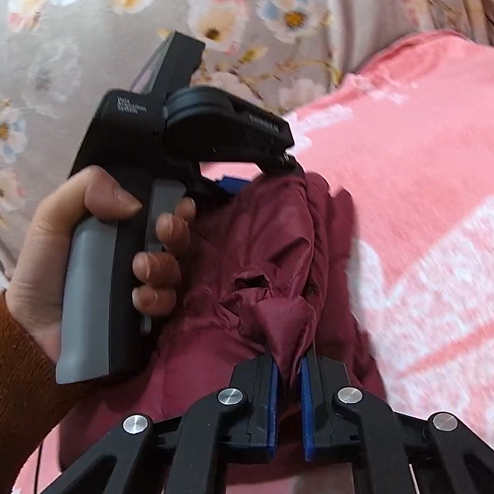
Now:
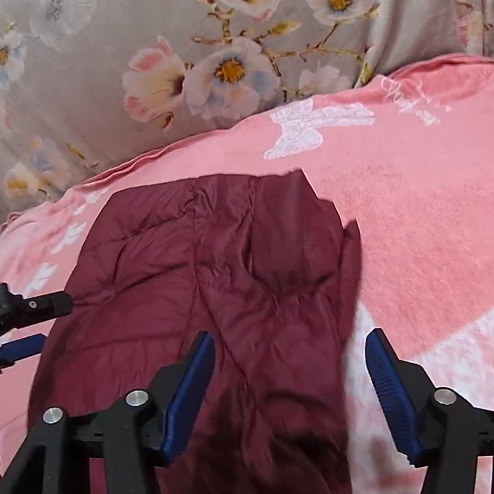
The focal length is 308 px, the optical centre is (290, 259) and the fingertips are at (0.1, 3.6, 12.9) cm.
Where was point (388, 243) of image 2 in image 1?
[377, 194]
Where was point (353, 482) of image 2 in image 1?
[384, 378]
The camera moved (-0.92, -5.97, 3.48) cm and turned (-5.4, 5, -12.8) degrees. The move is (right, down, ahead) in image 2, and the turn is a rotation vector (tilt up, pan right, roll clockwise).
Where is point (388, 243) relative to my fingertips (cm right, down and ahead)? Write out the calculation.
In image 1: (377, 194)
Lens distortion: small
With the camera's turn undone = (377, 194) rotated by (5.4, -5, 12.8) degrees = (366, 183)
Parallax in y = 183 - 243 = -60 px
Pixels from centre = 183 - 259 = -76 px
Depth = (focal length * move down - pixels from centre * move ahead) / parallax = (308 * (-5.97) - (-76) * 3.48) / (-60) = (-1838.76 - (-264.48)) / (-60) = -1574.28 / (-60) = 26.2 cm
Right of the camera ~ 8.7 cm
Down from the camera ~ -1.4 cm
From the fingertips = (right, down, depth) - fingertips = (8.7, -1.4, 26.2) - (0.1, 3.6, 12.9) = (8.6, -5.0, 13.3) cm
Between the fingers? no
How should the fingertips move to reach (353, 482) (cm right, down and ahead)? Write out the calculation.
In image 1: (384, 378)
Lens distortion: too large to triangulate
Depth ~ 12.7 cm
Right of the camera ~ 3.3 cm
Down from the camera ~ 11.7 cm
From the fingertips = (right, down, depth) - fingertips = (3.3, 11.7, 12.7) - (0.1, 3.6, 12.9) = (3.2, 8.1, -0.2) cm
Between the fingers? no
